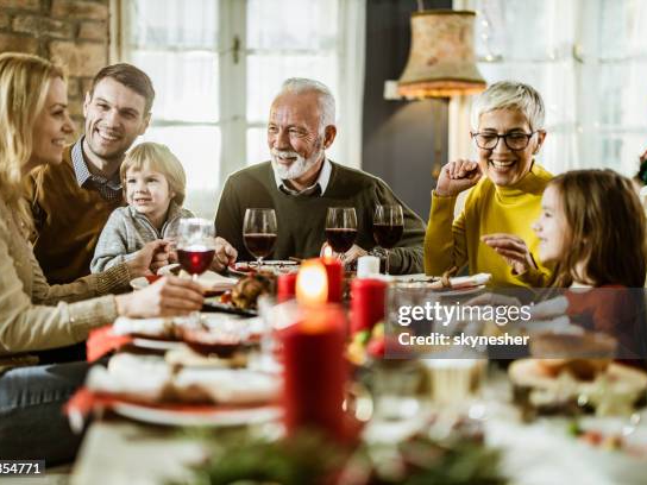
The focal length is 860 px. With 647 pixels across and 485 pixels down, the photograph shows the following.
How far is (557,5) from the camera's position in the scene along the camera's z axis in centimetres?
567

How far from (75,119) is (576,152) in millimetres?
3185

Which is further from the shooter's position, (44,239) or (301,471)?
(44,239)

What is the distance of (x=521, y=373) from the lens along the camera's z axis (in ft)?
3.49

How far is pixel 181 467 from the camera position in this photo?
855 mm

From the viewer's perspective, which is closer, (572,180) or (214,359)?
(214,359)

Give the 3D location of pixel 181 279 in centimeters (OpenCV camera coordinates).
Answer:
(-27, 7, 160)

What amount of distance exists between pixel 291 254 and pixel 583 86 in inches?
137

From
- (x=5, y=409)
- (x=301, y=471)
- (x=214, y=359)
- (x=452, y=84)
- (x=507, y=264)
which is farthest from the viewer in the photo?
(x=452, y=84)

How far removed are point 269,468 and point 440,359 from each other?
453 millimetres

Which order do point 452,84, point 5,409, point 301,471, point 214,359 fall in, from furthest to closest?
point 452,84, point 5,409, point 214,359, point 301,471

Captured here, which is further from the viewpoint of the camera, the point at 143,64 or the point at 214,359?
the point at 143,64

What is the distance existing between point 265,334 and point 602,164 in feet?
16.6

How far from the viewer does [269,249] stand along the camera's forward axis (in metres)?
2.18

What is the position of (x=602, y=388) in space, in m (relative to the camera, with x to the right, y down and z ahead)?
(0.34, 0.18, 1.03)

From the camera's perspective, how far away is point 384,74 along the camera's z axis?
5709 mm

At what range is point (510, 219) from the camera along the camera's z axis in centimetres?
250

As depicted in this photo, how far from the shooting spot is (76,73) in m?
4.77

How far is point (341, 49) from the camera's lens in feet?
18.1

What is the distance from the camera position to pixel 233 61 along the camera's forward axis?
5.55 metres

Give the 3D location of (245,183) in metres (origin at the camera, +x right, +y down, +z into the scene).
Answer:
(-0.28, -0.21, 3.04)

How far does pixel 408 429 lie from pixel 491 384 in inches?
9.5

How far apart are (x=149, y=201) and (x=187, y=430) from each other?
182 centimetres
